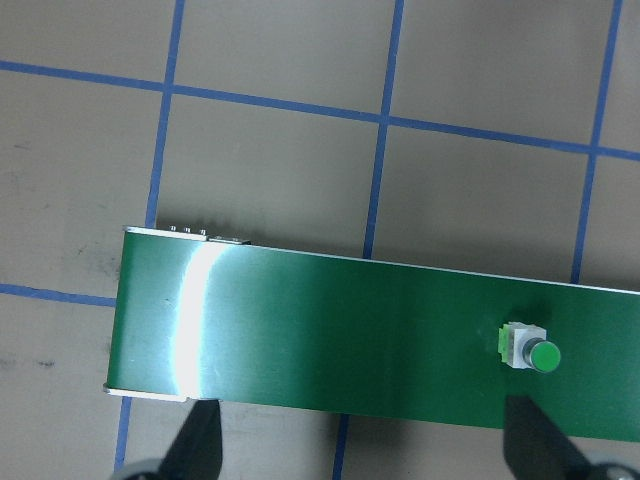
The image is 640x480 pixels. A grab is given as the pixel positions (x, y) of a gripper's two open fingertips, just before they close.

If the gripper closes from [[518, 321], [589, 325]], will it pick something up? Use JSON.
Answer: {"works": false, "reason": "slips"}

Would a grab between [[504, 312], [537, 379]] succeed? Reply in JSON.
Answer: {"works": true}

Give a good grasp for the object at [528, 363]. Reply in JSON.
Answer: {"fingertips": [[512, 376], [542, 321]]}

